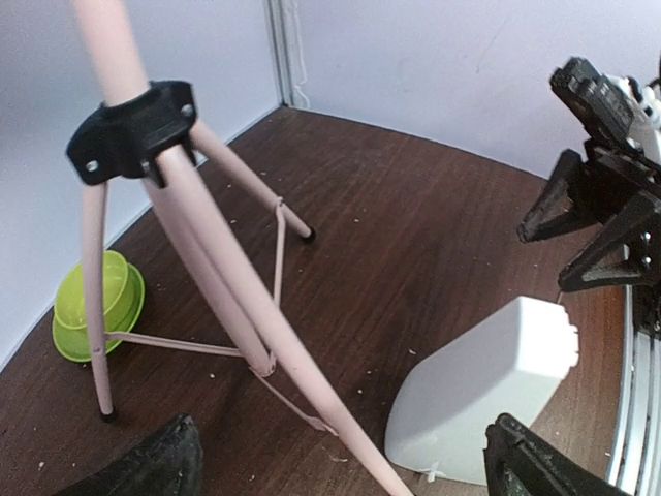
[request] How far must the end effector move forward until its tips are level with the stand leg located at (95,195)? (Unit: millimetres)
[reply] The approach-axis offset between the TCP and the stand leg located at (95,195) is 60 mm.
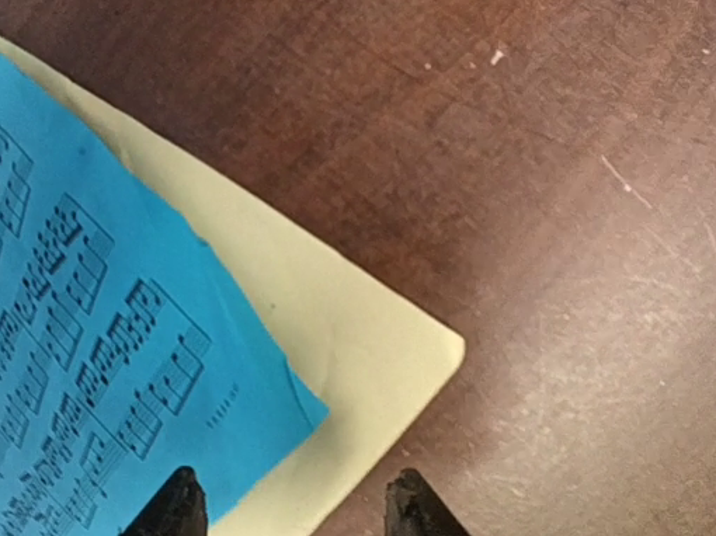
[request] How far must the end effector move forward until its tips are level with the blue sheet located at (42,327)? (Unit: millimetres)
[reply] The approach-axis offset between the TCP and the blue sheet is 54 mm.
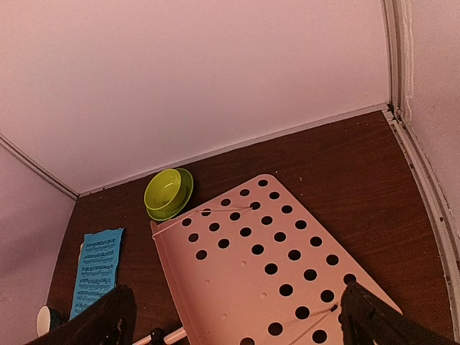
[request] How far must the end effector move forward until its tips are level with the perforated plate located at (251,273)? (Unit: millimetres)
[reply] The approach-axis offset between the TCP and the perforated plate is 199 mm.
